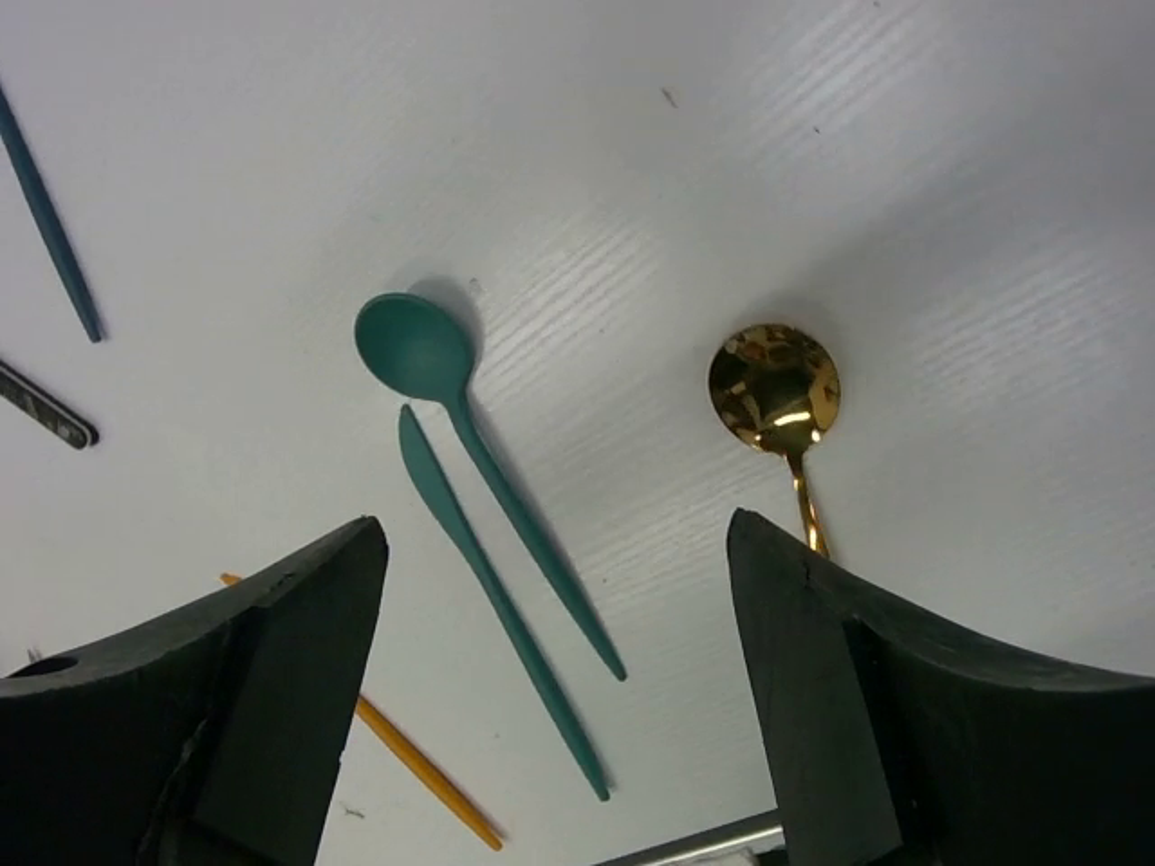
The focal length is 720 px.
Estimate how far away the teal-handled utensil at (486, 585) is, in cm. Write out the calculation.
Real span ≈ 18.6 cm
Edge pixels: (398, 421), (602, 799)
Apparent span = √((602 − 398)² + (799 − 421)²) = 430 px
Depth = focal length × real span ÷ apparent span = 720 × 18.6 ÷ 430 = 31.1 cm
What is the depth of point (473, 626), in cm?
30.7
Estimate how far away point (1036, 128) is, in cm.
19.0
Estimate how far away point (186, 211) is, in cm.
28.5
